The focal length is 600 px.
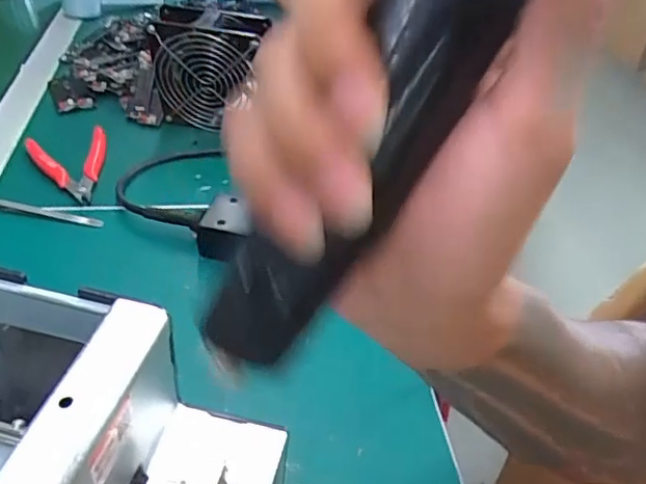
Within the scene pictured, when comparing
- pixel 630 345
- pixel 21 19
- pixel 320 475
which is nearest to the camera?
pixel 630 345

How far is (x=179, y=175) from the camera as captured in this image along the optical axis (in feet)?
1.923

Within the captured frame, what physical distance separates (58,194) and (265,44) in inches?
17.26

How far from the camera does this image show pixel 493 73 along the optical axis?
0.160 metres

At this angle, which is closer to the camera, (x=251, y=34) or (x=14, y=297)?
(x=14, y=297)

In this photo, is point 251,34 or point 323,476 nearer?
point 323,476

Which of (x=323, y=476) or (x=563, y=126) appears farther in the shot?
(x=323, y=476)

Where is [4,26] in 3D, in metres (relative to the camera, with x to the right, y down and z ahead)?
(-0.535, -0.362, 1.009)

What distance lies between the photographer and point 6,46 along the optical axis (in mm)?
1025

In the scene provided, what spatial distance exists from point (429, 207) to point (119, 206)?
0.422 m

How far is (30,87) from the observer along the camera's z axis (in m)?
0.708

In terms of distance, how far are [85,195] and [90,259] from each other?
0.215 ft

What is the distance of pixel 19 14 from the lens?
101.2 centimetres

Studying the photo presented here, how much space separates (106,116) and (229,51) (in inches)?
6.47

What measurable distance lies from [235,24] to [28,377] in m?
0.397

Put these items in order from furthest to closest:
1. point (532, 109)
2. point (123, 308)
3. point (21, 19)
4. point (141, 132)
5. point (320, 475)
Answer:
point (21, 19) > point (141, 132) > point (320, 475) > point (123, 308) > point (532, 109)

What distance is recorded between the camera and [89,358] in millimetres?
225

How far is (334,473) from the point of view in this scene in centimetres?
35.8

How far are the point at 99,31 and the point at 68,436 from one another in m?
0.707

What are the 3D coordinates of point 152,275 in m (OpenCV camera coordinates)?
(-0.142, 0.028, 0.500)

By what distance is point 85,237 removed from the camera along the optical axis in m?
0.513

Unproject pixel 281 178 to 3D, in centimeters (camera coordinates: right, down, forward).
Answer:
(-1.0, -1.6, 15.3)

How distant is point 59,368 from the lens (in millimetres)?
293
